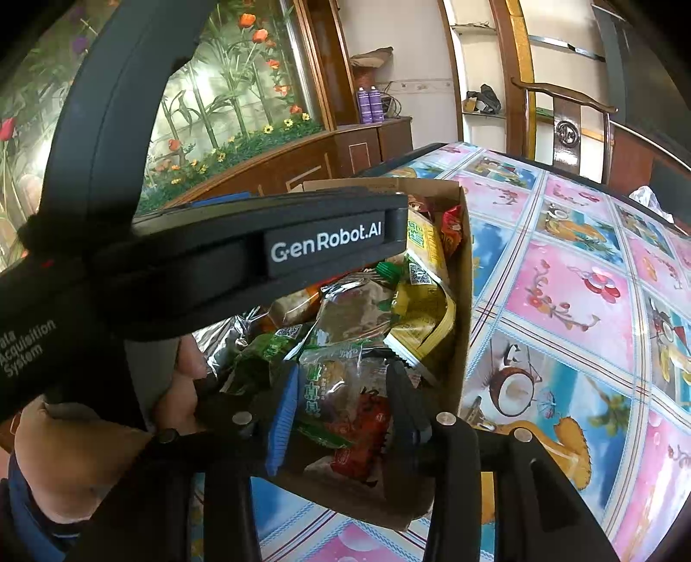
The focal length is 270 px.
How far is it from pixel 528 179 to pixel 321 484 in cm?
51.5

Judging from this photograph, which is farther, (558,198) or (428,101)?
(428,101)

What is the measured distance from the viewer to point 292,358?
127 mm

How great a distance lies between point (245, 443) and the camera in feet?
0.212

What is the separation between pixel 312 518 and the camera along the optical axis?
0.097m

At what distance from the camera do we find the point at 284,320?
173mm

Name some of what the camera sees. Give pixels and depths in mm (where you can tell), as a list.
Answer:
- clear green-and-red snack packet [346, 402]
- box [464, 302]: 140 mm

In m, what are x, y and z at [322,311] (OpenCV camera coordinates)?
(-0.011, 0.008, 0.164)

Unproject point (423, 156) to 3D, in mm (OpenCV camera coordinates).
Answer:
(161, -276, 445)

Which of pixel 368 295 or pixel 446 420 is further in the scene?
pixel 368 295

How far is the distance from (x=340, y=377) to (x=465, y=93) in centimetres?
152.8

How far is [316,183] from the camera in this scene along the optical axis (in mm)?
322

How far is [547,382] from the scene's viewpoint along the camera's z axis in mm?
121

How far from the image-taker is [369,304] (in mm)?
159

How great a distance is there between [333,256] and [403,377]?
59mm

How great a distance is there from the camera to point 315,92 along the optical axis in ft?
3.344

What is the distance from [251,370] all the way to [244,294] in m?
0.096

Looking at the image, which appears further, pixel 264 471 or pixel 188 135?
pixel 188 135
